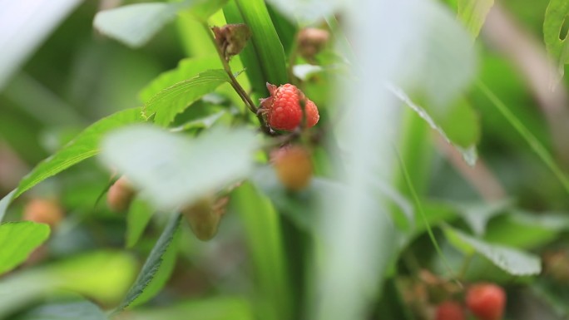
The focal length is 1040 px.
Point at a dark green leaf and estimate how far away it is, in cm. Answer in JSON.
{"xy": [154, 267], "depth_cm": 29.0}
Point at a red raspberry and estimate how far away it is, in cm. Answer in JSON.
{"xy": [288, 107], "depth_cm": 26.1}
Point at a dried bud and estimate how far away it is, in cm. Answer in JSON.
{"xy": [205, 216], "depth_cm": 29.1}
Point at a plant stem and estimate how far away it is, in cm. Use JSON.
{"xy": [239, 86], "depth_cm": 26.7}
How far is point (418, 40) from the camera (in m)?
0.20
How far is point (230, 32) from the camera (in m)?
0.27
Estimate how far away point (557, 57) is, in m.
0.28
